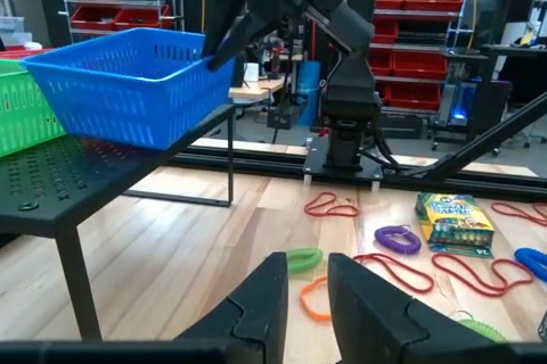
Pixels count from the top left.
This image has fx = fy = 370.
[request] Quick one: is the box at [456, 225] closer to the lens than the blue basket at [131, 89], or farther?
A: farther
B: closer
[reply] A: farther
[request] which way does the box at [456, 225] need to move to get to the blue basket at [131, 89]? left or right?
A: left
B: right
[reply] A: left
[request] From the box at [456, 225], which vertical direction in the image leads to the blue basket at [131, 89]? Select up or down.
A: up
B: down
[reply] A: up
